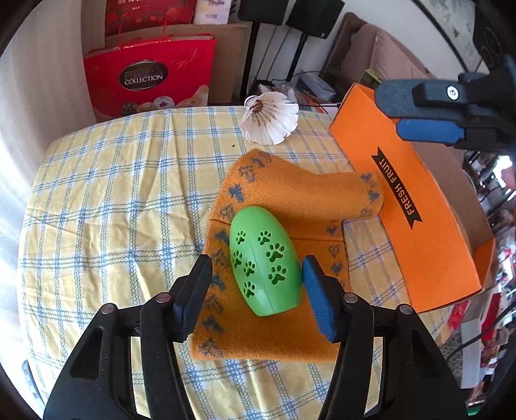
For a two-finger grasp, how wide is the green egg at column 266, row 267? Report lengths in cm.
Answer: approx. 3.9 cm
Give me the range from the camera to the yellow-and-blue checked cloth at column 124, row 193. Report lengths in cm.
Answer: approx. 15.4 cm
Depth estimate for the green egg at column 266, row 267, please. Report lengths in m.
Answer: approx. 0.104 m
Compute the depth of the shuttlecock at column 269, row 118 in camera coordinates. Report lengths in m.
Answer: approx. 0.239 m
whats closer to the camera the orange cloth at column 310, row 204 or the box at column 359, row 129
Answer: the orange cloth
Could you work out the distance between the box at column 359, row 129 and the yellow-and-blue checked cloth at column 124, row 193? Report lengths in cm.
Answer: approx. 27.9 cm
